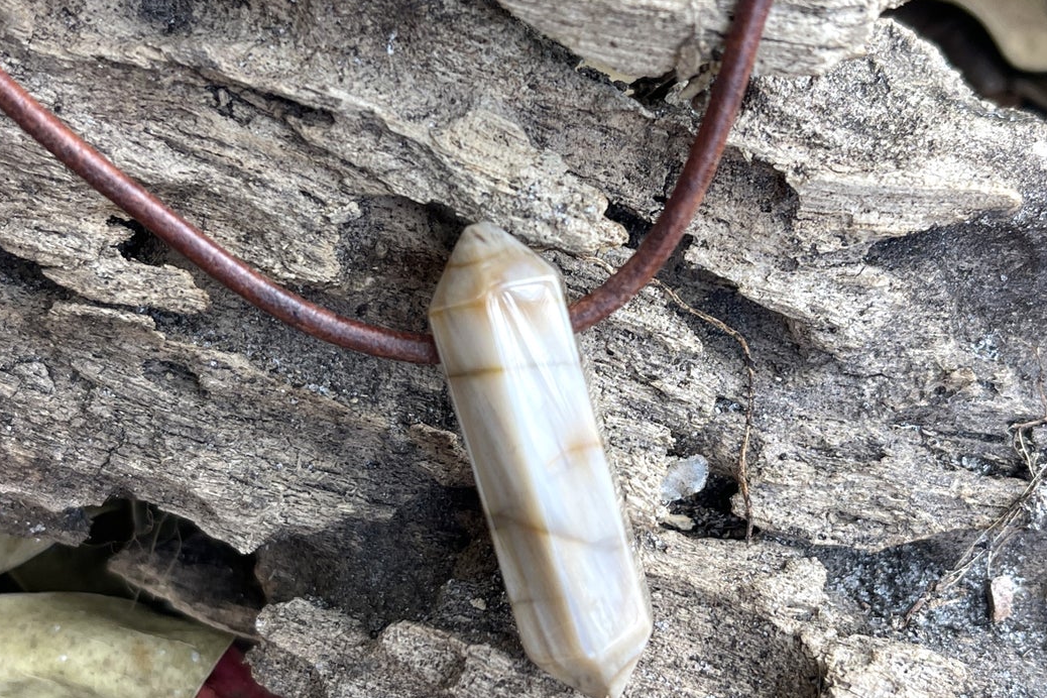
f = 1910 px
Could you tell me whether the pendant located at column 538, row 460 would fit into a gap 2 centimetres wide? Yes
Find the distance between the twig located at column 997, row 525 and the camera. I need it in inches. 5.9
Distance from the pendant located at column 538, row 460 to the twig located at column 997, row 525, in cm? 3.7
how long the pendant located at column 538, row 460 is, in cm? 3.7
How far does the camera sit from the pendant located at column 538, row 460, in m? 0.143
